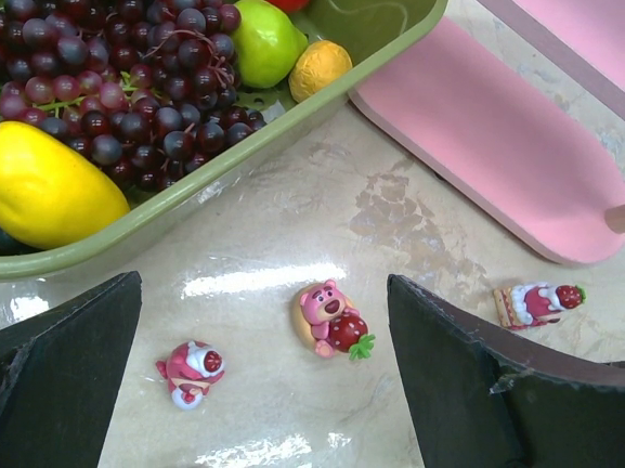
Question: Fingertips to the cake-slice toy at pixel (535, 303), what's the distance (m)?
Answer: 0.348 meters.

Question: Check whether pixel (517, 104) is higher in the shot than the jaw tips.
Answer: Yes.

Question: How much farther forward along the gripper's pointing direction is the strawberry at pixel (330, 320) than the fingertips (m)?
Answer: 0.079 meters.

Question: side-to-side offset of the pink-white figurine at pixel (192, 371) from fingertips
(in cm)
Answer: Left 5.3 centimeters.

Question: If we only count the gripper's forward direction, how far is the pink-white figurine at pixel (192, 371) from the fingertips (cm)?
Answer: 2.7 centimeters.

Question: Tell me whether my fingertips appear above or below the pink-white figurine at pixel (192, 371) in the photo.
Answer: Above.

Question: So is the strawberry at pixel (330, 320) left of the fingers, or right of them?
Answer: Right.

